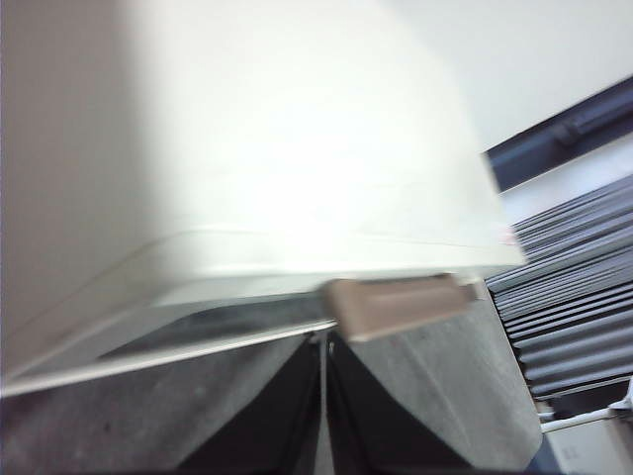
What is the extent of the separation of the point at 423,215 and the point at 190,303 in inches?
5.64

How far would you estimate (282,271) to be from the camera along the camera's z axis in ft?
0.465

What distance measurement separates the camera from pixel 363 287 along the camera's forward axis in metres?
0.194

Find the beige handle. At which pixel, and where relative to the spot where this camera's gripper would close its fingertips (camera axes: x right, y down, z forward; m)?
(401, 306), offset (0.036, 0.003, 0.090)

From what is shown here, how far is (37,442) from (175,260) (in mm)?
203

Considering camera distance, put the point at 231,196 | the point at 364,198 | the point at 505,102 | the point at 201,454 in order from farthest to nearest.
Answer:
the point at 505,102 → the point at 364,198 → the point at 231,196 → the point at 201,454

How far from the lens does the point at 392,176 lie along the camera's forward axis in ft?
0.753

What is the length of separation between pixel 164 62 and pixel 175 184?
0.038m

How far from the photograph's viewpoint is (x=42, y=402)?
25.4 centimetres

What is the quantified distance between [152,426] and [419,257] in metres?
0.210

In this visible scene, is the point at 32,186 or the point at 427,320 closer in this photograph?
the point at 32,186

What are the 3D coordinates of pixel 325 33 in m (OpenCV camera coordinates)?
(0.001, -0.104, 0.228)

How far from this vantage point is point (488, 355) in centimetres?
80.2

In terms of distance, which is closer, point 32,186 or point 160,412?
point 32,186

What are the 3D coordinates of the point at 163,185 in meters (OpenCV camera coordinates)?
(-0.043, -0.014, 0.120)

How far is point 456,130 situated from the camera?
37.1cm

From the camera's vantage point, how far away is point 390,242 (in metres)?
0.200

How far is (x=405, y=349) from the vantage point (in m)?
0.590
